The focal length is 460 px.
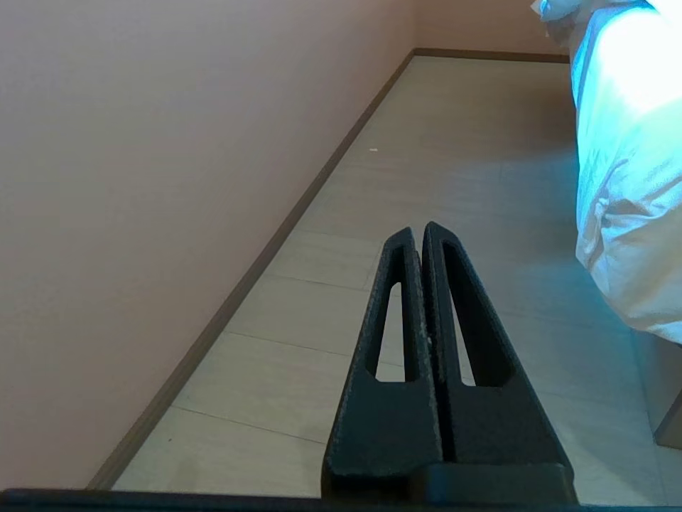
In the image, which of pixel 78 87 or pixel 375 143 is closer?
pixel 78 87

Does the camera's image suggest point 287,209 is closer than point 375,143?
Yes

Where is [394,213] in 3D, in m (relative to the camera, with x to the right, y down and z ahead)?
(0.151, -0.117, 1.291)

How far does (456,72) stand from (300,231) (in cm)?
135.4

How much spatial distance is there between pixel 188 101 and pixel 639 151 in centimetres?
67.2

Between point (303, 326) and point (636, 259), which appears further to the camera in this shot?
point (303, 326)

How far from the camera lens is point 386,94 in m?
1.957

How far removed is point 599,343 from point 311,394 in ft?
1.963

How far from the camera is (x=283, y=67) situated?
108.4 centimetres

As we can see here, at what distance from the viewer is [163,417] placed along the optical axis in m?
0.854

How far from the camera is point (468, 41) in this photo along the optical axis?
232.8 centimetres

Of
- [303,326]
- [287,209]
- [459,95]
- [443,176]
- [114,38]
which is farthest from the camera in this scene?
[459,95]

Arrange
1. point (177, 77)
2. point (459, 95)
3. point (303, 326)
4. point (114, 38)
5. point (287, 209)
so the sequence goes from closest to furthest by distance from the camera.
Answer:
point (114, 38) < point (177, 77) < point (303, 326) < point (287, 209) < point (459, 95)

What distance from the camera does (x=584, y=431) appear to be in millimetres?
770

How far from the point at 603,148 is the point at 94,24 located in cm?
66.9

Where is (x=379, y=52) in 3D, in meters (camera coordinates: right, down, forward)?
(0.147, -0.776, 1.771)

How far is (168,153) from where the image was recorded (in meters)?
0.769

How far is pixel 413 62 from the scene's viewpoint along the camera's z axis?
225.4 centimetres

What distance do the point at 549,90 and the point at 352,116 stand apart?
3.182 ft

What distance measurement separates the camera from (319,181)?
1.402 metres

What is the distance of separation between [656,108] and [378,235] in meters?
0.774

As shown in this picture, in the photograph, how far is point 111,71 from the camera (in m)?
0.641

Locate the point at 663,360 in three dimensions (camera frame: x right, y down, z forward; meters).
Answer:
(0.539, 0.174, 0.729)
